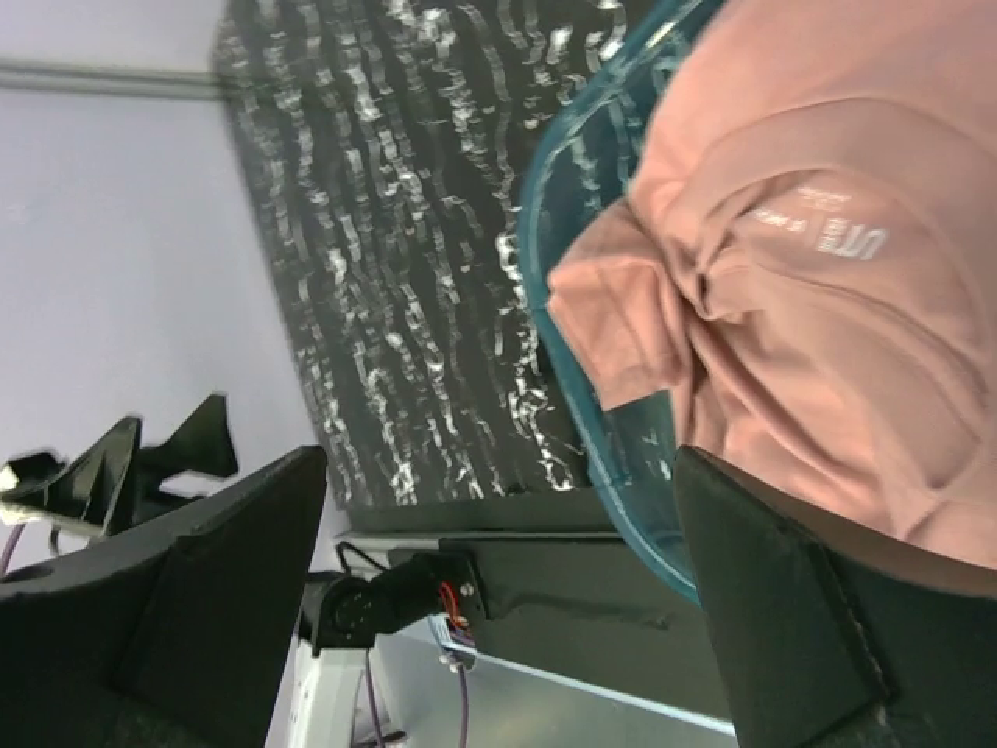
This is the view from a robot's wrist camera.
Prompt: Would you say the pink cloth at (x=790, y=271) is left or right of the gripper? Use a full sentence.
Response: Relative to my fingers, the pink cloth at (x=790, y=271) is on my right.

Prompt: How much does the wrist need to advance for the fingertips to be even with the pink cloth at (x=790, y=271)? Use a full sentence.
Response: Along the gripper's pointing direction, the pink cloth at (x=790, y=271) lies ahead of the fingertips by 7.9 centimetres.

